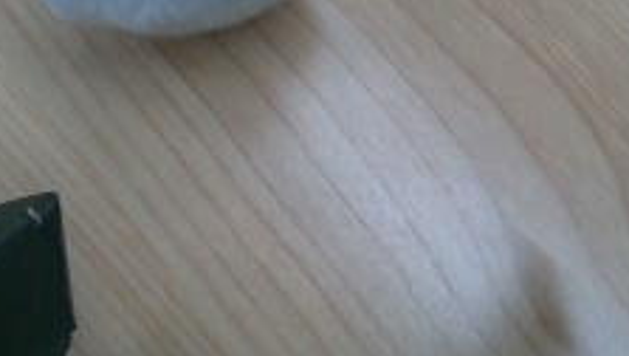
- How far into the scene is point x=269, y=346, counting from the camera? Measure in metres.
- 0.113 meters
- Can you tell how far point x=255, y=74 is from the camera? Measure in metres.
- 0.127 meters
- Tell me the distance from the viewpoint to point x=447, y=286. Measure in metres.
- 0.117 meters
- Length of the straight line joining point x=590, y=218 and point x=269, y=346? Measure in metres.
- 0.068 meters
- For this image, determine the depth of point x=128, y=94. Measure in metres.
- 0.125 meters
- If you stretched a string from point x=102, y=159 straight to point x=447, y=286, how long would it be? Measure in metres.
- 0.072 meters
